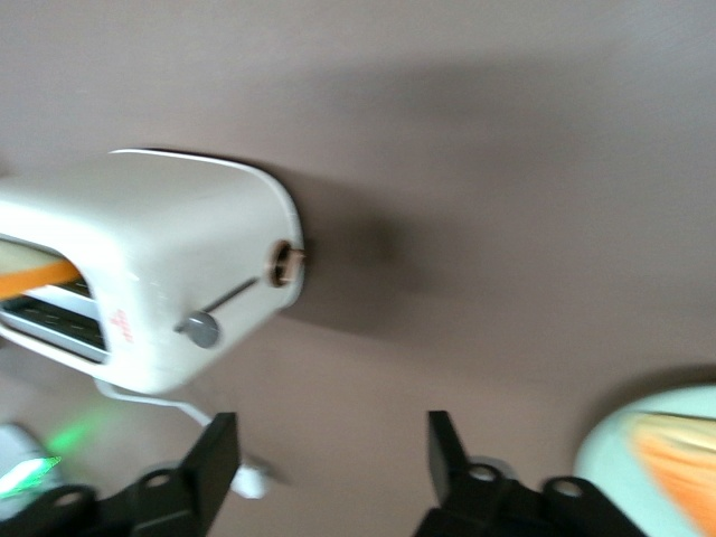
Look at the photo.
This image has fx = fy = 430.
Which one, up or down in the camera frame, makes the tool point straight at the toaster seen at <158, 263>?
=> up
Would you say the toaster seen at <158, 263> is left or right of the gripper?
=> left
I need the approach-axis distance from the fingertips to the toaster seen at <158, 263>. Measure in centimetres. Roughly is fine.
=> about 10 centimetres
